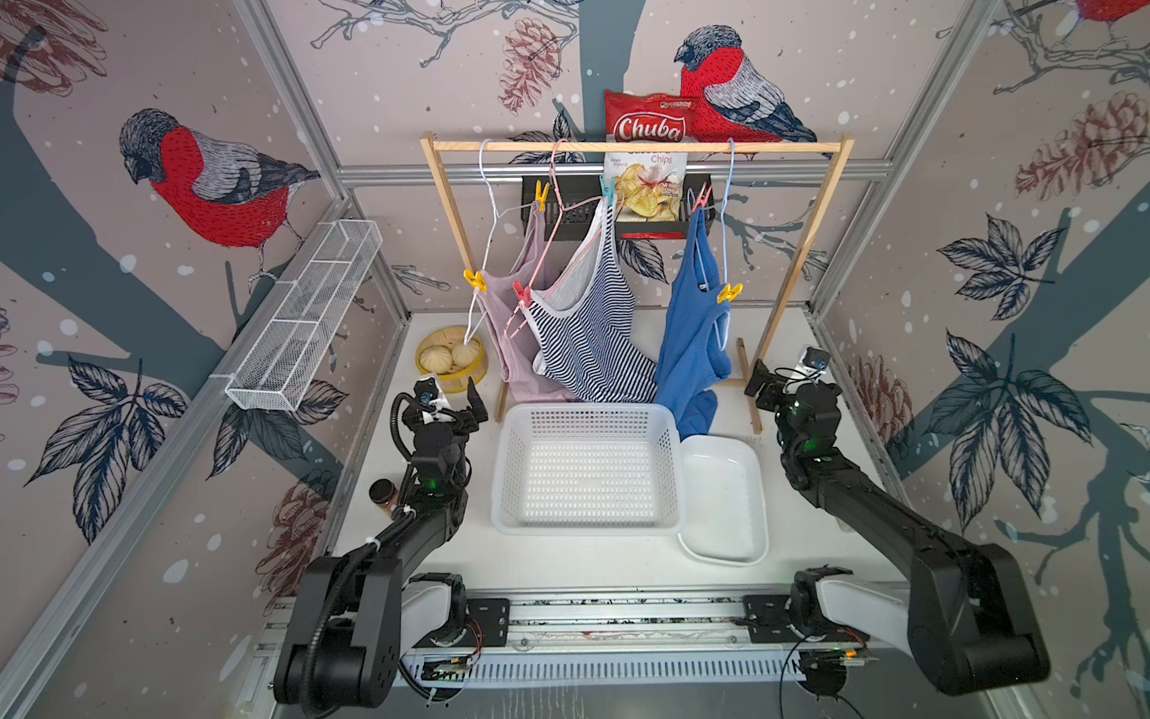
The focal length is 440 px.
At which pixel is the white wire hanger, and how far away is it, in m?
(468, 333), 0.643 m
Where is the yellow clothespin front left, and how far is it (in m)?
(479, 282), 0.649 m
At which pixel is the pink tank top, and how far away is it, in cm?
(511, 320), 67.4 cm
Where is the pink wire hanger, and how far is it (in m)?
(562, 208), 0.695 m
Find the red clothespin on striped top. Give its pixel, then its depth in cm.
(526, 296), 67.1 cm
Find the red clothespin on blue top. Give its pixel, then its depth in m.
(703, 199), 0.797 m
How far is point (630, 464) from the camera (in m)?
0.938
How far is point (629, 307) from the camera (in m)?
1.022
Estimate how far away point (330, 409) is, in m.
0.953
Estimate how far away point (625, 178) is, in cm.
89.1
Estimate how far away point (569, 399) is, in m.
1.005
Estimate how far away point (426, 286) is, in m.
1.219
